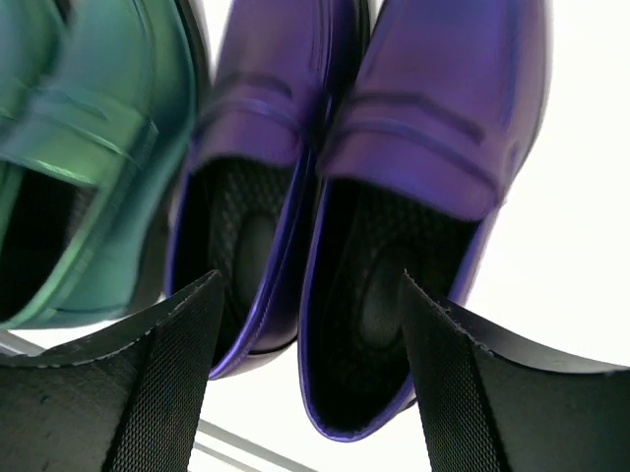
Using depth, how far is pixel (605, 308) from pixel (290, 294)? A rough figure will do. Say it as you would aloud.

eighteen centimetres

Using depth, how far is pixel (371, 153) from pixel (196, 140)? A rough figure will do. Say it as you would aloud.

eleven centimetres

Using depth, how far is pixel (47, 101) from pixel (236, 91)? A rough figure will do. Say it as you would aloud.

fifteen centimetres

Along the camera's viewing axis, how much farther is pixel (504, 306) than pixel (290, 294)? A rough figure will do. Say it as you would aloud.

four centimetres

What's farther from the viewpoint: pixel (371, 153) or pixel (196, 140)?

pixel (196, 140)

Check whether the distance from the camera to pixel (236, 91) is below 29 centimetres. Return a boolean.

true

